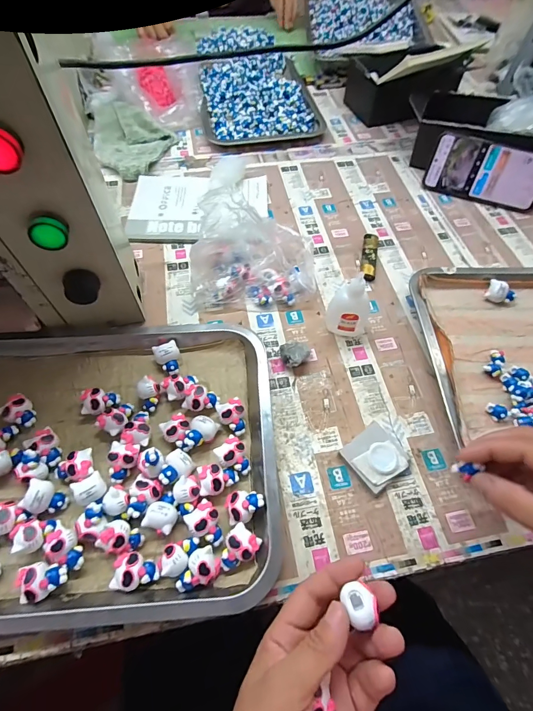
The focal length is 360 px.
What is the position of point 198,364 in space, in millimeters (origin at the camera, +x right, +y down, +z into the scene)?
(-74, 10, 389)

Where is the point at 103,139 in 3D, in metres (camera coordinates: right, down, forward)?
(-0.266, -0.353, 0.583)

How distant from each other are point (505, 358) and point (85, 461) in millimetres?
454

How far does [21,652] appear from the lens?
0.267 metres

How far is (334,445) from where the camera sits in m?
0.351

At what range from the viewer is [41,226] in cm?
27.8

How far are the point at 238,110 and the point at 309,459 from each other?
61.8 cm

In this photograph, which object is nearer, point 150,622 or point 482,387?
point 150,622

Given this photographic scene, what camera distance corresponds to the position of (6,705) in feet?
1.443

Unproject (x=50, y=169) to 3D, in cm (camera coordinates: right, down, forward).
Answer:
(-15.3, -13.2, 25.3)

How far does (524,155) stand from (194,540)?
2.085ft

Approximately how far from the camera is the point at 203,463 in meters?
0.335

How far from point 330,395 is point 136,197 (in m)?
0.407

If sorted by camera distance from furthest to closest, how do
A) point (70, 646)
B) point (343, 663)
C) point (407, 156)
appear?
point (407, 156), point (70, 646), point (343, 663)

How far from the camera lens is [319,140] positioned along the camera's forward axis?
2.041 ft

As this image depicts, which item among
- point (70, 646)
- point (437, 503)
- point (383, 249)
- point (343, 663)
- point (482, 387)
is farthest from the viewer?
point (383, 249)

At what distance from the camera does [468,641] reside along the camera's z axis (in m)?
0.817

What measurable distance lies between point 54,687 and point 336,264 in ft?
2.332

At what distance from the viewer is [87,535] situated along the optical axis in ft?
0.942

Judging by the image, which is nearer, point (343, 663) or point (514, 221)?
point (343, 663)

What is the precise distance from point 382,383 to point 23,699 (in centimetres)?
61.0

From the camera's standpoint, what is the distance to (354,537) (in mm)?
309
